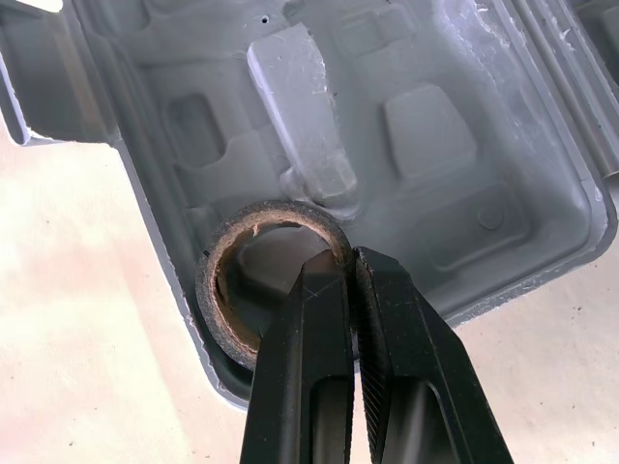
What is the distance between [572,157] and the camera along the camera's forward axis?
0.11 meters

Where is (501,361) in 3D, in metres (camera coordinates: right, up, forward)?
(0.059, -0.041, 0.117)

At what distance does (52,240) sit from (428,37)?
13.5 centimetres

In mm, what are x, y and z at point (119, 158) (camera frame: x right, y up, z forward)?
(-50, 19, 99)

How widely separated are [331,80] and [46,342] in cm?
11.5

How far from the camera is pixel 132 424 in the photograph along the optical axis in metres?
0.11

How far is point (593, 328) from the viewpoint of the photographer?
120 millimetres

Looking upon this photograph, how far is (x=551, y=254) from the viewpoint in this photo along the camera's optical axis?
0.11m

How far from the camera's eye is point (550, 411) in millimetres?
116

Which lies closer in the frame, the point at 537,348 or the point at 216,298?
the point at 216,298

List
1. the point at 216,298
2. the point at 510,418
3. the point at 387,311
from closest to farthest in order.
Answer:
1. the point at 387,311
2. the point at 216,298
3. the point at 510,418

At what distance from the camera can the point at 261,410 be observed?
5.6cm

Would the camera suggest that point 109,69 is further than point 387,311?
Yes

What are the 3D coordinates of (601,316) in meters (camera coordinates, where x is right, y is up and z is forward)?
(0.093, -0.028, 0.121)

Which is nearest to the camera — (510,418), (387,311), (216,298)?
(387,311)

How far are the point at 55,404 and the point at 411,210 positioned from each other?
0.385 feet

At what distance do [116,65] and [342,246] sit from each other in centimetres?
8.2

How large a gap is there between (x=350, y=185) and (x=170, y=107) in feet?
0.19

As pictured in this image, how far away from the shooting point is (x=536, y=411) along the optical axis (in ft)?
0.38

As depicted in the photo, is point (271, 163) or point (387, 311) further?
point (271, 163)

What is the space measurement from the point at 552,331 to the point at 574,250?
0.03m

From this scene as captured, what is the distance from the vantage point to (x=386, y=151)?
118 mm

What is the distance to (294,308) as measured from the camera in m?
0.07
